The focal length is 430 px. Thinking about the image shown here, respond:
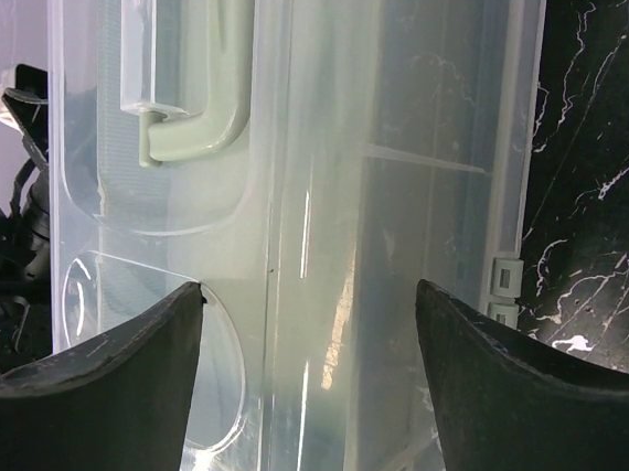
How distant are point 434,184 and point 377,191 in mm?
33

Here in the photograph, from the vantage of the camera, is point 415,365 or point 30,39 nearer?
point 415,365

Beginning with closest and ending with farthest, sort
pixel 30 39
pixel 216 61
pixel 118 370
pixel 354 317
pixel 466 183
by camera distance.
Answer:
pixel 118 370 < pixel 354 317 < pixel 216 61 < pixel 466 183 < pixel 30 39

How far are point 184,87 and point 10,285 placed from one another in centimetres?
29.4

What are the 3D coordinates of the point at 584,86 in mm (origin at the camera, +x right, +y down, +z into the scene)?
(162, -89, 255)

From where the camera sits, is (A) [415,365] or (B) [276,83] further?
(A) [415,365]

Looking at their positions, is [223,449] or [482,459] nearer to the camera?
[482,459]

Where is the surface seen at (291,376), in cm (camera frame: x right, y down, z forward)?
(-0.7, 4.3, 13.1)

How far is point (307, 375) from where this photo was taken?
128 millimetres

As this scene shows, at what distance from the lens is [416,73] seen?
12.8cm

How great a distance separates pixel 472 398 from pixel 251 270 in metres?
0.076

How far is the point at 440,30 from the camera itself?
13.7cm

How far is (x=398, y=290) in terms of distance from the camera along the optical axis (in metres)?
0.134

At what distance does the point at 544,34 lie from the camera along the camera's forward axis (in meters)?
0.268

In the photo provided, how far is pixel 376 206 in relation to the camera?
0.396 feet

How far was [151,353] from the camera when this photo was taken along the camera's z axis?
97 mm

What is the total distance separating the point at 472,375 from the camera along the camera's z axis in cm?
9.7

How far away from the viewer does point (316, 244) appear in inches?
4.83

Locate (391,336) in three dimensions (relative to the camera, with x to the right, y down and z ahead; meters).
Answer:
(0.024, 0.031, 0.134)

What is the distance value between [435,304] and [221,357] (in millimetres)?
78

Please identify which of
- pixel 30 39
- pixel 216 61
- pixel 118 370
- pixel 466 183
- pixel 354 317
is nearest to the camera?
pixel 118 370

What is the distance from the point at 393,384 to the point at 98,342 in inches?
3.44

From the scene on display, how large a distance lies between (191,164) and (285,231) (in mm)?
57
